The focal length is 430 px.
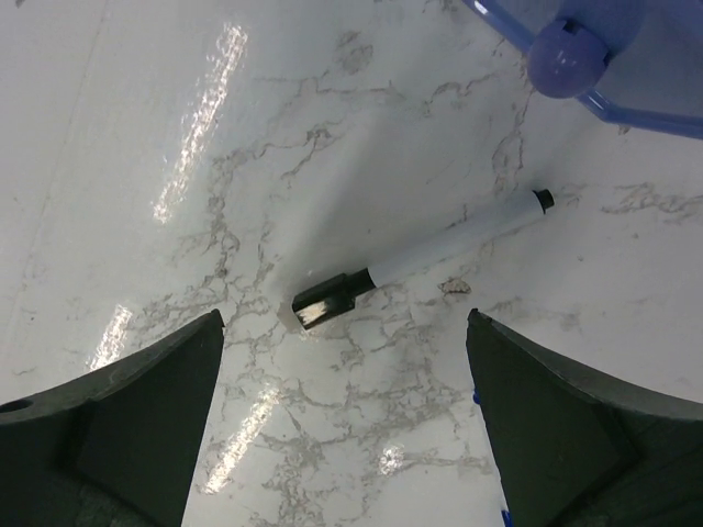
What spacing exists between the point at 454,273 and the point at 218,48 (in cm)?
12.0

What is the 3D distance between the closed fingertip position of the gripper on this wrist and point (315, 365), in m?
0.052

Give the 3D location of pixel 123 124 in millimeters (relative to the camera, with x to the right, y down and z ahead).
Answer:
(-85, -52, 159)

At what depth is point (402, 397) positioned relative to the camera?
19.6 cm

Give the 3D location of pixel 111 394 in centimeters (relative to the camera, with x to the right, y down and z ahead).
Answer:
(-4.5, 2.5, 8.1)

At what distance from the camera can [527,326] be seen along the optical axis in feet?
0.585

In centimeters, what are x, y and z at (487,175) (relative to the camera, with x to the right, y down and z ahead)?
(5.0, -3.3, 15.6)

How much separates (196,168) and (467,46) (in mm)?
106

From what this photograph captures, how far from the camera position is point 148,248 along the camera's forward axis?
0.583 feet

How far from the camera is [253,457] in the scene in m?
0.217

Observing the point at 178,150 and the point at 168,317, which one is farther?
the point at 168,317

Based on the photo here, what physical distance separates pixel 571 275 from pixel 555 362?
8.4 centimetres

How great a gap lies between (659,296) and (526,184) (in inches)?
2.87

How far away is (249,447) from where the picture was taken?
21.5cm

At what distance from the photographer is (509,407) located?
0.110 metres

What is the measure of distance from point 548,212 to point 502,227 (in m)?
0.018

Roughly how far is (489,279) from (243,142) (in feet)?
0.357

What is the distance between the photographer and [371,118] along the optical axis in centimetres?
15.2

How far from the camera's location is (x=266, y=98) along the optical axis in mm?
152

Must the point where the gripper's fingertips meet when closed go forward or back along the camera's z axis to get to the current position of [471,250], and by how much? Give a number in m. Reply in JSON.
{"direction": "forward", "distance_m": 0.019}

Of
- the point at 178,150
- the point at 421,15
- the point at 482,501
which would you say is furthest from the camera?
the point at 482,501

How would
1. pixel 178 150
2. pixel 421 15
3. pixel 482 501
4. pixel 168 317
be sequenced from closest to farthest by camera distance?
pixel 421 15 → pixel 178 150 → pixel 168 317 → pixel 482 501

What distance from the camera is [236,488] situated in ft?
0.741

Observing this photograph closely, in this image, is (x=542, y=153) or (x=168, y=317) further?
(x=168, y=317)

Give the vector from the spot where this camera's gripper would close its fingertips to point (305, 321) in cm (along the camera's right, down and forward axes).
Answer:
(-1.5, 0.2, 2.1)

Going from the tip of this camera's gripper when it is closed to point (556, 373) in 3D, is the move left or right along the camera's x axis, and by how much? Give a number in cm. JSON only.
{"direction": "right", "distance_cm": 4.6}

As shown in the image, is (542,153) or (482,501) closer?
(542,153)
